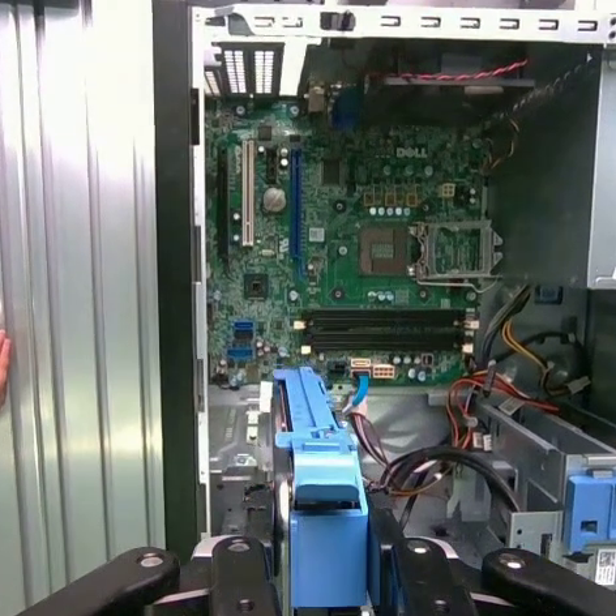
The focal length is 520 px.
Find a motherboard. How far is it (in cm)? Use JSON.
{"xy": [353, 242], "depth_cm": 44.4}
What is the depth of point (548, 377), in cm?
47.3
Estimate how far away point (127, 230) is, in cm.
45.4
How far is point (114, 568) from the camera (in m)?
0.10
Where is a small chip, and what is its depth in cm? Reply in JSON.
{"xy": [315, 234], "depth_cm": 44.1}
